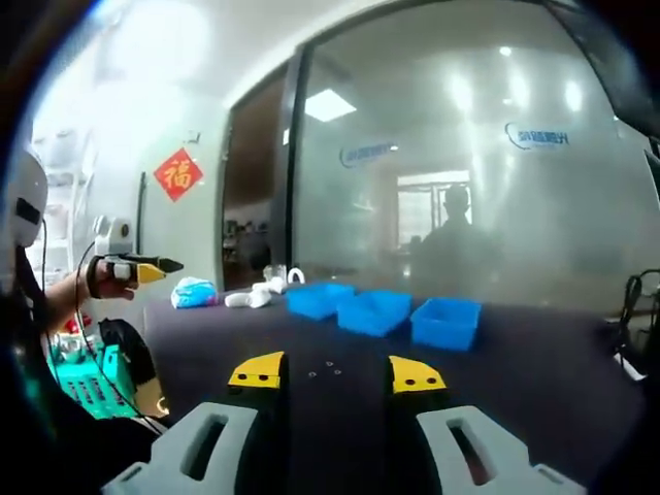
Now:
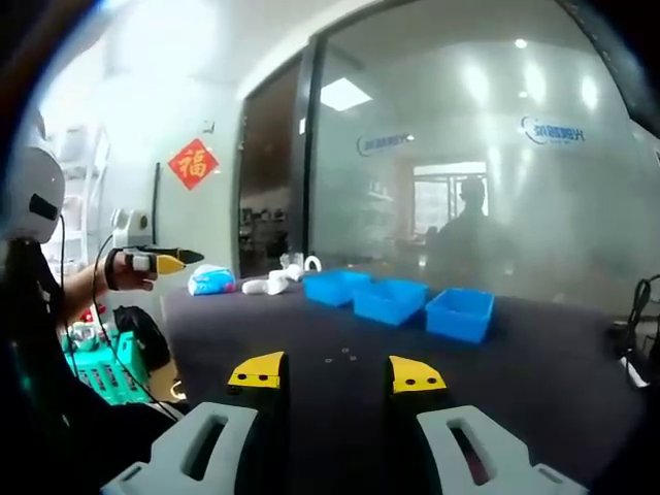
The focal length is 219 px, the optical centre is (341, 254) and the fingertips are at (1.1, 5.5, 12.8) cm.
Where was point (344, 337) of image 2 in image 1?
[330, 349]
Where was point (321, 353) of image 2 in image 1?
[305, 367]
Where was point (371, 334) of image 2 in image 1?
[357, 346]
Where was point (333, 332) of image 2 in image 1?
[318, 344]
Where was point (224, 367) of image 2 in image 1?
[207, 382]
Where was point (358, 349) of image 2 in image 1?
[342, 362]
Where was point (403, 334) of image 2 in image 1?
[390, 345]
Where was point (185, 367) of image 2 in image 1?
[169, 382]
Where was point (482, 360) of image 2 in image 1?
[471, 367]
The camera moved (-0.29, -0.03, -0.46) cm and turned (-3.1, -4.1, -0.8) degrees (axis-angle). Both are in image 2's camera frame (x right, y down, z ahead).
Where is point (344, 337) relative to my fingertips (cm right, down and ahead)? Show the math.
Match in image 1: (330, 349)
Lens distortion: small
With the camera's turn undone = (330, 349) rotated by (3.1, 4.1, 0.8) degrees = (345, 335)
Shift in y = 335 - 337 = -2 px, too small to triangulate
Depth by eye ≈ 35.3 cm
Right of the camera ≈ 0.6 cm
Down from the camera ≈ 14.2 cm
From the fingertips = (right, down, depth) - fingertips = (0.6, 14.2, 35.3) - (1.1, 5.5, 12.8) = (-0.5, 8.7, 22.5) cm
Between the fingers? no
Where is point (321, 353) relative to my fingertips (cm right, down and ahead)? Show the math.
Match in image 1: (305, 367)
Lens distortion: small
With the camera's turn undone = (305, 367) rotated by (3.1, 4.1, 0.8) degrees = (320, 351)
Shift in y = 351 - 353 = -2 px, too small to triangulate
Depth by eye ≈ 30.0 cm
Right of the camera ≈ -3.0 cm
Down from the camera ≈ 14.8 cm
From the fingertips = (right, down, depth) - fingertips = (-3.0, 14.8, 30.0) - (1.1, 5.5, 12.8) = (-4.1, 9.3, 17.2) cm
Between the fingers? no
